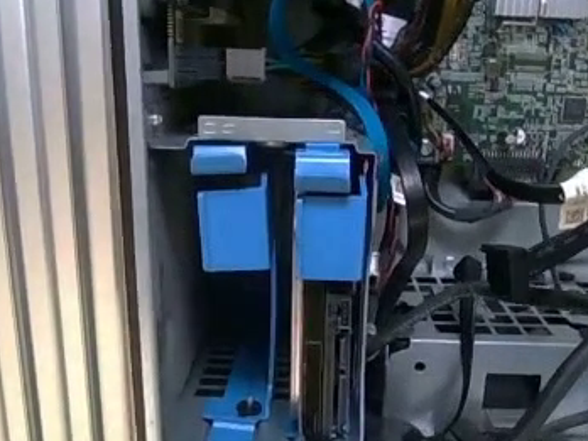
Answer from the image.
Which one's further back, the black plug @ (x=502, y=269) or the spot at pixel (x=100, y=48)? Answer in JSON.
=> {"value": "spot at pixel (x=100, y=48)"}
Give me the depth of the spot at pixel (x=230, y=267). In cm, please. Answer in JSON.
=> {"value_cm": 21.2}
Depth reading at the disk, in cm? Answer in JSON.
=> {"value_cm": 21.8}
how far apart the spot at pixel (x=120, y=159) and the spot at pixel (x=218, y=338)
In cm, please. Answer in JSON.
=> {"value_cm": 15.5}
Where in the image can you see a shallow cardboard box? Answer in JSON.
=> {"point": null}
